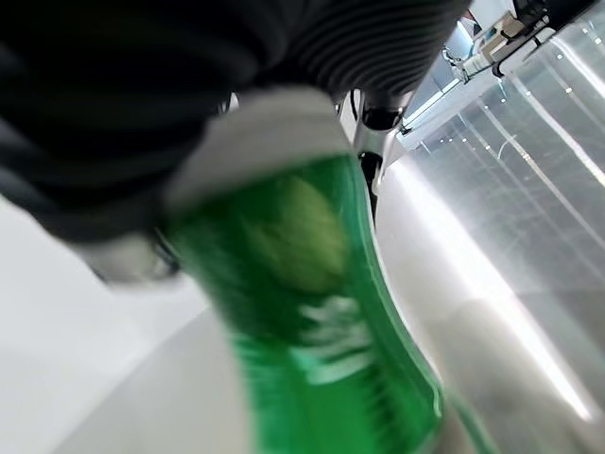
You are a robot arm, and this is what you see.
Camera distance of pixel [137, 268], in mm?
93 mm.
what depth is pixel [405, 440] at
Answer in mm.
97 mm.
Which is nearer in depth, pixel [302, 332] or pixel [346, 62]?
Pixel [346, 62].
